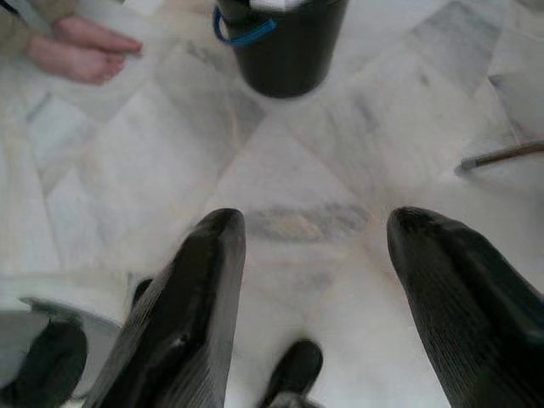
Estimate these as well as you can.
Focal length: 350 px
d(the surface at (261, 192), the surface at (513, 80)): 68.7 centimetres.
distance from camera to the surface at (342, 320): 66.5 centimetres.
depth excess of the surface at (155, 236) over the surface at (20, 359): 45.7 centimetres.
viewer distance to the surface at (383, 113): 81.2 centimetres.
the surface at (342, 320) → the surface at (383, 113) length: 47.8 centimetres.
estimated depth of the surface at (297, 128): 80.1 centimetres.
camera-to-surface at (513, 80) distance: 84.9 centimetres.
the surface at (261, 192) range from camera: 74.8 centimetres.
